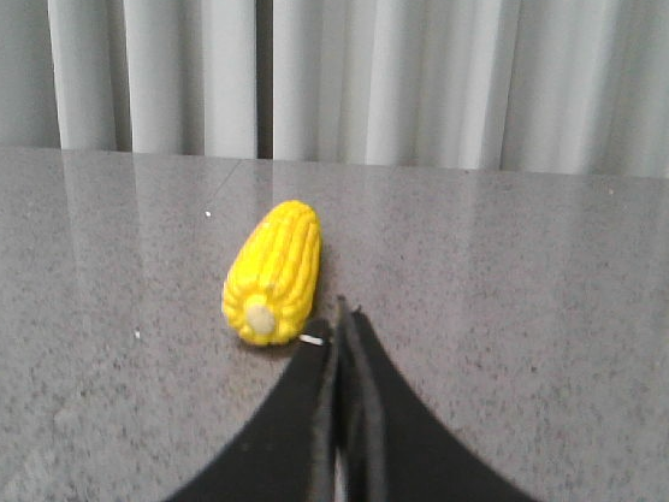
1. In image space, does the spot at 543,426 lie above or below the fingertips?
below
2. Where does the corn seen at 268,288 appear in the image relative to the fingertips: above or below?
above
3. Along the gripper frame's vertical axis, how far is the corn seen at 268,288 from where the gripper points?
82 millimeters down
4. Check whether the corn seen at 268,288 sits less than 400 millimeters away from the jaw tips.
yes
